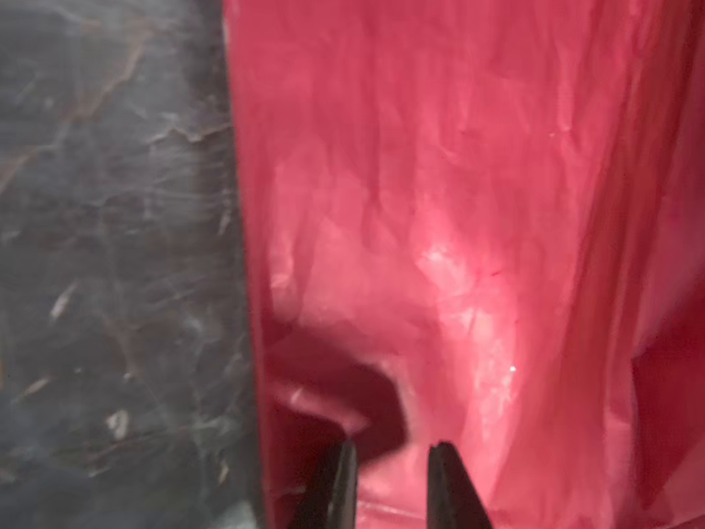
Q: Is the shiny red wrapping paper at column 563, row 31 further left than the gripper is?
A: no
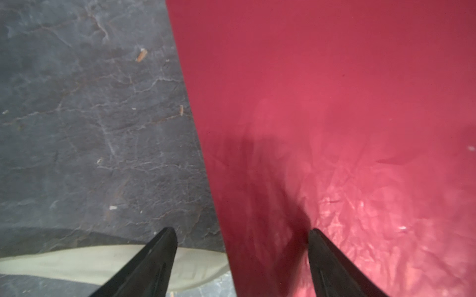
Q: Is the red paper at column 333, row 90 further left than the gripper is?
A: no
